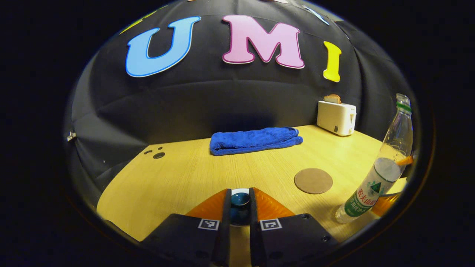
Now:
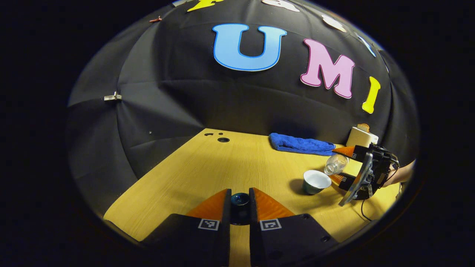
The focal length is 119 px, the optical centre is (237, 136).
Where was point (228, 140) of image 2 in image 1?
[164, 154]
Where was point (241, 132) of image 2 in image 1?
[182, 141]
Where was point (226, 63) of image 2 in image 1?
[136, 73]
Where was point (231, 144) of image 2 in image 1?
[165, 158]
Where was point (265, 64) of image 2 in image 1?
[175, 58]
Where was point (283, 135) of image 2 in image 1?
[227, 132]
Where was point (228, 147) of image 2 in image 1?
[159, 163]
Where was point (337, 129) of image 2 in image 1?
[300, 108]
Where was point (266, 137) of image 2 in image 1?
[209, 140]
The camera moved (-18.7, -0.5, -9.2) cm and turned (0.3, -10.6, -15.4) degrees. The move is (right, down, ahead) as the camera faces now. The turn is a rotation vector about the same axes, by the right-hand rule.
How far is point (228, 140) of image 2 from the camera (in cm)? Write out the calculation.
Match in image 1: (164, 154)
Lens distortion: too large to triangulate
Estimated depth ~ 53.8 cm
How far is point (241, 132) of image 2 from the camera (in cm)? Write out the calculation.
Match in image 1: (182, 141)
Lens distortion: too large to triangulate
Estimated depth ~ 63.0 cm
